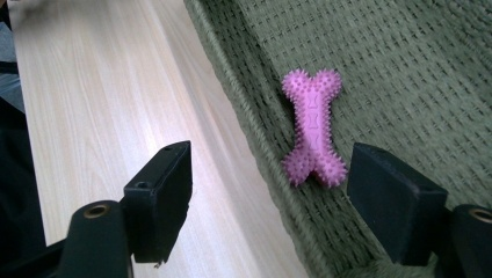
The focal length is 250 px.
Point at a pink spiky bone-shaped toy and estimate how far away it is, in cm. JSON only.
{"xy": [313, 127], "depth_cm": 23.1}
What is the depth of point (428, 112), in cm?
25.0
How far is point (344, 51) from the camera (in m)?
0.28
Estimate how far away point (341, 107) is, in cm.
26.4
